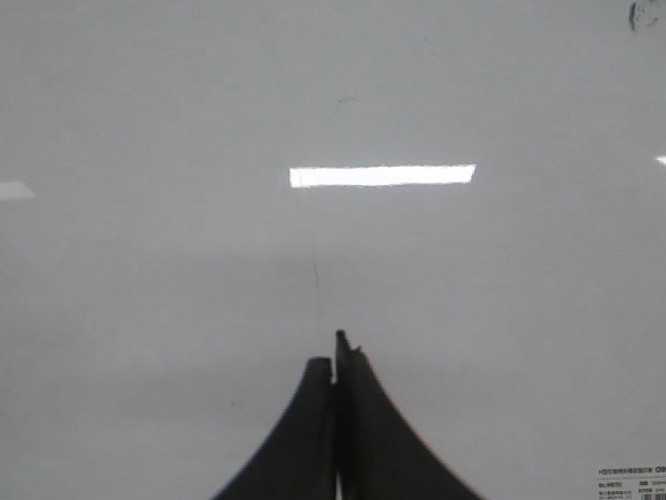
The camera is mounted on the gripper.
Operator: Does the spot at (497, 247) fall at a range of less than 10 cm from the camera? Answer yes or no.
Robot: No.
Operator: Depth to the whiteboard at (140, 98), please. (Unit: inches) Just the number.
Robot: 12.1
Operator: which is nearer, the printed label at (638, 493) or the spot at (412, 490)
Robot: spot at (412, 490)
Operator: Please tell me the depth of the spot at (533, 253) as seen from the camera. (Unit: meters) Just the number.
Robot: 0.298
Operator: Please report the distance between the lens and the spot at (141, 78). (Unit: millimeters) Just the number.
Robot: 306
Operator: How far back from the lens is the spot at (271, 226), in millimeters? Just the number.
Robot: 303
